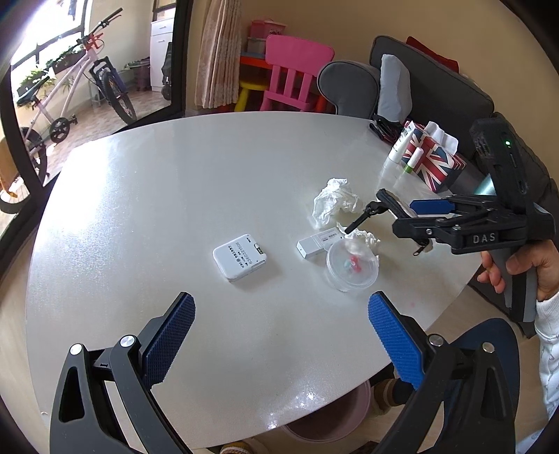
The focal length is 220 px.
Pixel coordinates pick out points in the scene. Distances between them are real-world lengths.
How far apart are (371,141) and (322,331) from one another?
0.483 m

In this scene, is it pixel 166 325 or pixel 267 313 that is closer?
pixel 166 325

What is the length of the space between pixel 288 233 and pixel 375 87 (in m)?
0.662

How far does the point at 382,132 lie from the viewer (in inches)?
19.51

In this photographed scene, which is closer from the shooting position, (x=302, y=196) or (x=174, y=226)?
(x=174, y=226)

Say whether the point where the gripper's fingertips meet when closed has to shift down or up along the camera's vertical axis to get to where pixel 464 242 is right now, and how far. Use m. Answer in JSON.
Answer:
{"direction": "up", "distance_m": 0.030}

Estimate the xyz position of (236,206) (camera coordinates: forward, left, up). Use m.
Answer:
(0.264, 0.058, 0.037)

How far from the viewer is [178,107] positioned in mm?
1163

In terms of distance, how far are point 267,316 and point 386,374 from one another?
0.555 meters

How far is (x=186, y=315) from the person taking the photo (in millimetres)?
97

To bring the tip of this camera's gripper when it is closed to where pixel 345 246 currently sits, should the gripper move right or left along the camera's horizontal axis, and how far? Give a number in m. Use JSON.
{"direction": "right", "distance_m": 0.070}

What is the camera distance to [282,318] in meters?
0.194

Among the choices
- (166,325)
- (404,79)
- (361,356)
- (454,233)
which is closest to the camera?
(166,325)

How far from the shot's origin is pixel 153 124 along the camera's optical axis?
0.359m

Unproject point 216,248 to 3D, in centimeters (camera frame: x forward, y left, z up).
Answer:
(21.6, 6.9, -1.2)

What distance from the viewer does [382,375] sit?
49.6 centimetres

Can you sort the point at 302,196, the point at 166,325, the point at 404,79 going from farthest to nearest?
the point at 404,79
the point at 302,196
the point at 166,325

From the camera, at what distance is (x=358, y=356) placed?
7.14 inches

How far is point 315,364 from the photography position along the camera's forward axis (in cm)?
17.2

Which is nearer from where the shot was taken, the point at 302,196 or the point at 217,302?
the point at 217,302

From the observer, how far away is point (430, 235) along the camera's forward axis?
0.510ft

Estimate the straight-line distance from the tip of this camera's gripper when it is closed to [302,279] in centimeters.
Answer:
9.5

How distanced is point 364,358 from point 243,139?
0.383 metres

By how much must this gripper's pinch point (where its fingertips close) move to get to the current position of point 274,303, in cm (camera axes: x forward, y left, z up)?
(7.1, 0.8, -3.0)

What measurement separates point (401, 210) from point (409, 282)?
12.1 centimetres

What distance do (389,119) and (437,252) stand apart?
1.806ft

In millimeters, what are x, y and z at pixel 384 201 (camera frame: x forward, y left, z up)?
(196, -102, 35)
